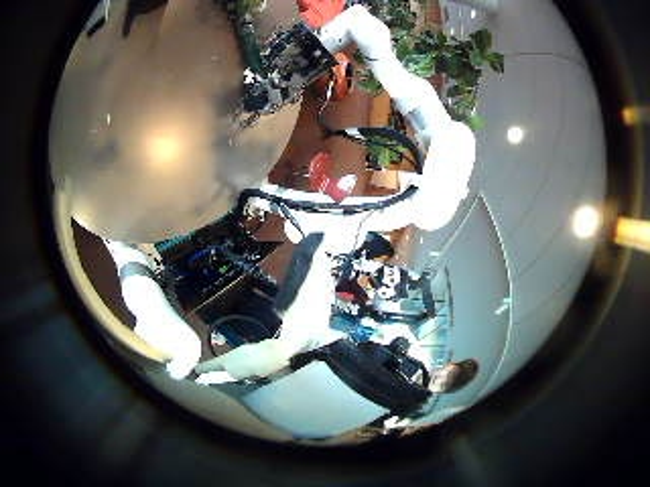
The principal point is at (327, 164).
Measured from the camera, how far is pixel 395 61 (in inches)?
10.65

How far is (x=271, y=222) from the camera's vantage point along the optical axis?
1.648 m

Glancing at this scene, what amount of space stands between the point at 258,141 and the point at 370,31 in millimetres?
414

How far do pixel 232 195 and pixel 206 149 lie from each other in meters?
0.147

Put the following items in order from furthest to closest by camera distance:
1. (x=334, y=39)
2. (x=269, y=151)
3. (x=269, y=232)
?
(x=269, y=232)
(x=269, y=151)
(x=334, y=39)

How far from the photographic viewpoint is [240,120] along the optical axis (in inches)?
14.60

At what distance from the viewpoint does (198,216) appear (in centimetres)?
28.2

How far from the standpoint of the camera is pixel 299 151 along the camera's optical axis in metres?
2.004

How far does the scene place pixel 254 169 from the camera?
442 mm

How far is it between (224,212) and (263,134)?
0.831 ft

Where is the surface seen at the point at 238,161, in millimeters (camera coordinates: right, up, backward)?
(-243, 9, -385)

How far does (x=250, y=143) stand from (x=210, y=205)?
0.206 metres

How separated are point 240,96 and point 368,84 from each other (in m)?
1.098

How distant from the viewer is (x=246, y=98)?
308mm

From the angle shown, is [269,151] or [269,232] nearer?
[269,151]

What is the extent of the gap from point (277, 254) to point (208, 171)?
1963 millimetres

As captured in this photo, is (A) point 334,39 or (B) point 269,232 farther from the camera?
(B) point 269,232

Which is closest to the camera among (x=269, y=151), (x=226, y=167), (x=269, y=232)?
(x=226, y=167)

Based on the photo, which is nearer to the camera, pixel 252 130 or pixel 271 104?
pixel 271 104

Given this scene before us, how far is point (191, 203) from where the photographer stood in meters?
0.268

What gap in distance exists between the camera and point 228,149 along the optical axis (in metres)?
0.352

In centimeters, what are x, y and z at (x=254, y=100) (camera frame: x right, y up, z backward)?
(-16.4, 14.6, -31.2)

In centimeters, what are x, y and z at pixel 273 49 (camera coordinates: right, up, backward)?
(-12.8, 27.2, -29.6)
